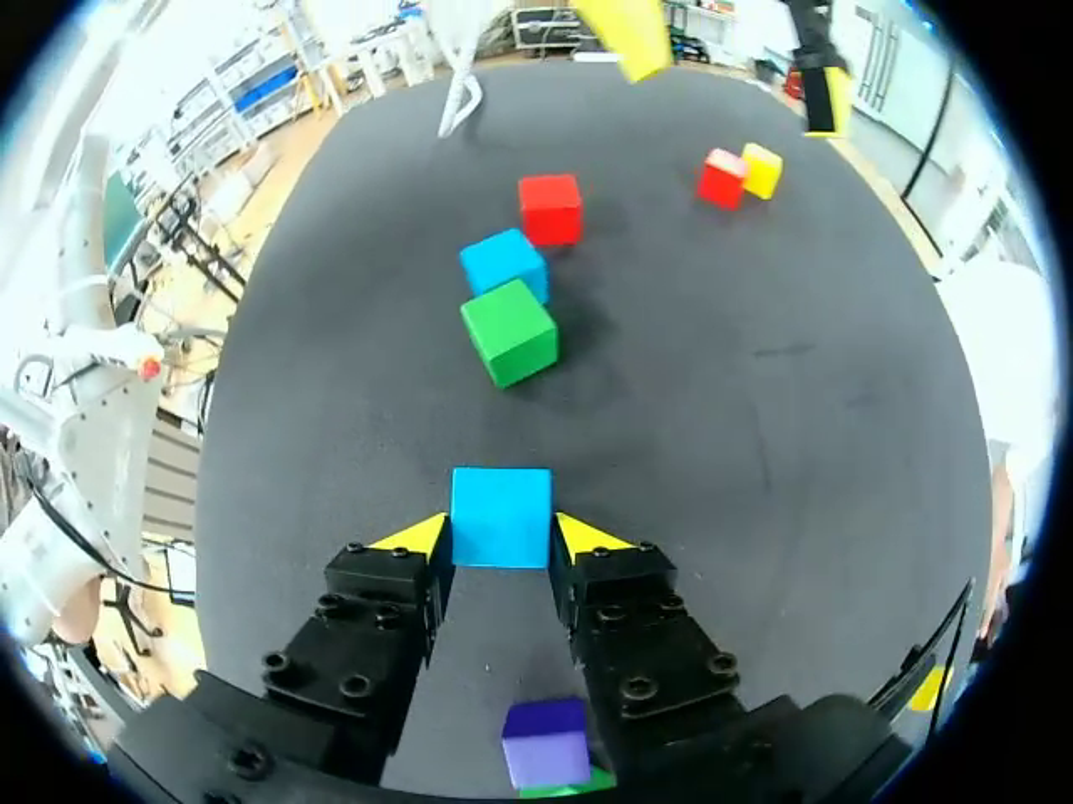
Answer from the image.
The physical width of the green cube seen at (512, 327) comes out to 3.1 cm.
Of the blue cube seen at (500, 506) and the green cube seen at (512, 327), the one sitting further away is the green cube.
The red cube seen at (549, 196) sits 16.6 cm from the camera.
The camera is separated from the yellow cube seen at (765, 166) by 17.1 cm.
